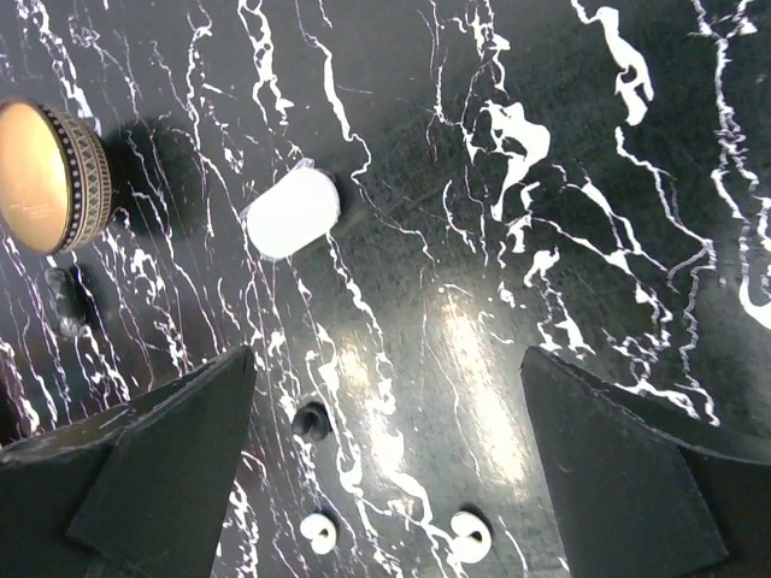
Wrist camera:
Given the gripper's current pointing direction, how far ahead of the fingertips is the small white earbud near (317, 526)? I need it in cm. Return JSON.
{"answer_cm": 0.9}
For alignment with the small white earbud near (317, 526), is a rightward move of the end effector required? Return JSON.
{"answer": false}
